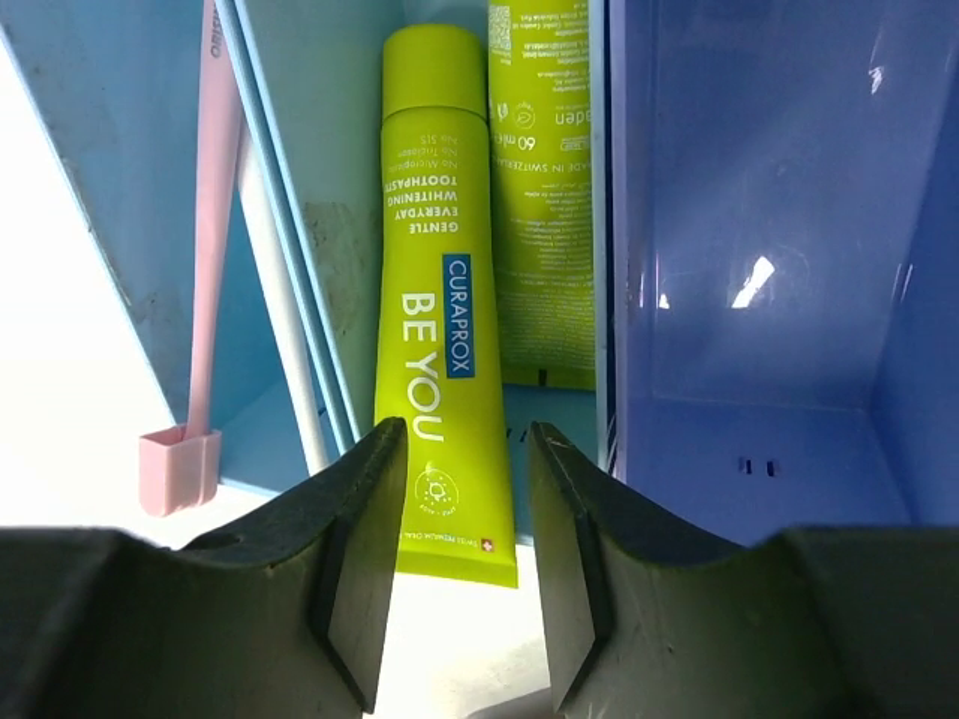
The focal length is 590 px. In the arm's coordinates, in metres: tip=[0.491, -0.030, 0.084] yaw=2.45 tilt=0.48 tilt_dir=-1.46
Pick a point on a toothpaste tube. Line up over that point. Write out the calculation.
Toothpaste tube: at (441, 270)
Where the gripper would land: (479, 409)
Offset right in the image ≈ -0.015 m
Offset up in the image ≈ 0.033 m
Image right, in the arm's axes = (cos(yaw), sin(yaw)) = (cos(2.45), sin(2.45)) = (-0.770, 0.638)
Image up, in the arm's axes = (-sin(yaw), cos(yaw)) = (-0.638, -0.770)
Move = offset right × image right + offset up × image up = -0.015 × (-0.770, 0.638) + 0.033 × (-0.638, -0.770) = (-0.010, -0.035) m
Target = tip + move = (0.491, -0.030) + (-0.010, -0.035) = (0.481, -0.065) m
Length of the move = √((-0.010)² + (-0.035)²) = 0.036 m
Lined up already (within 0.02 m)? 0.036 ≥ 0.02, so no
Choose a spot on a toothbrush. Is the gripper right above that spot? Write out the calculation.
Toothbrush: at (210, 226)
Where the gripper would land: (479, 409)
Offset right in the image ≈ -0.095 m
Offset up in the image ≈ 0.034 m
Image right, in the arm's axes = (cos(yaw), sin(yaw)) = (cos(2.45), sin(2.45)) = (-0.770, 0.638)
Image up, in the arm's axes = (-sin(yaw), cos(yaw)) = (-0.638, -0.770)
Move = offset right × image right + offset up × image up = -0.095 × (-0.770, 0.638) + 0.034 × (-0.638, -0.770) = (0.051, -0.087) m
Target = tip + move = (0.491, -0.030) + (0.051, -0.087) = (0.542, -0.117) m
Length of the move = √(0.051² + (-0.087)²) = 0.101 m
Lined up (within 0.02 m)? 0.101 ≥ 0.02, so no
